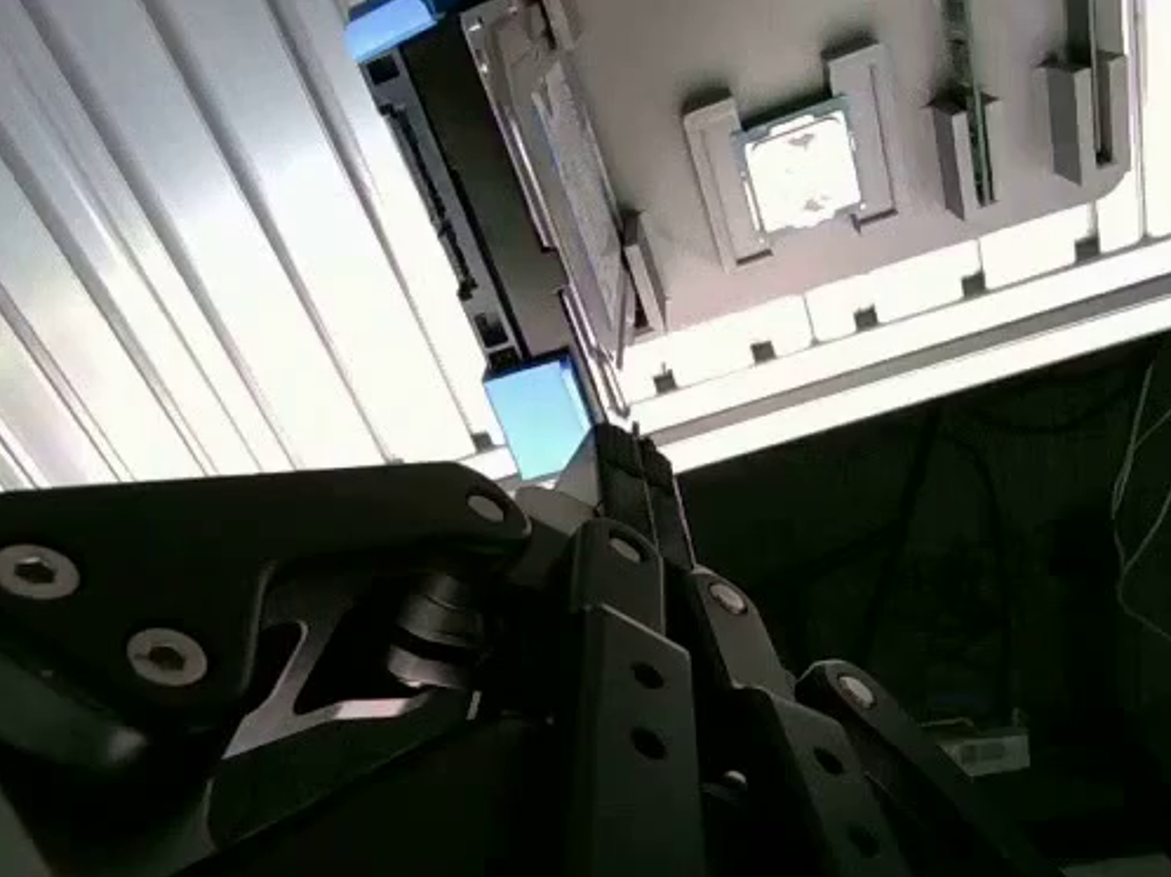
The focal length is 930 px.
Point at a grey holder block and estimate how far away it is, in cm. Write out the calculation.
Pixel: (1080, 158)
Endpoints: (1082, 66), (1101, 179)
Size in pixels = √((1101 − 1082)² + (179 − 66)²) = 115 px
Actual size ≈ 3.5 cm
Distance from the camera = focal length × actual size / size in pixels = 930 × 3.5 / 115 = 28.3 cm
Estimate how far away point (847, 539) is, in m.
1.35
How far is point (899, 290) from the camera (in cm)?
34.7
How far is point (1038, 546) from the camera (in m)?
1.34
